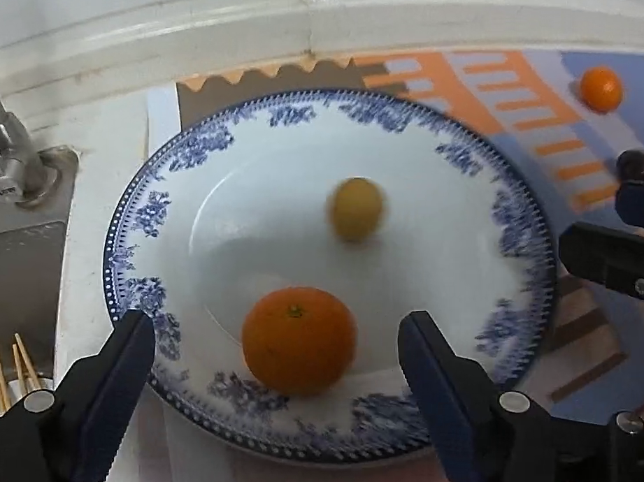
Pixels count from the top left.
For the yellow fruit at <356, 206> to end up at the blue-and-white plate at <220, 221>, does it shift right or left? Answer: Left.
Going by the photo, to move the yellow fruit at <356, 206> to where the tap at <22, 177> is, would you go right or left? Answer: Left.
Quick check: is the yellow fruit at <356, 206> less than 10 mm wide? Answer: No.
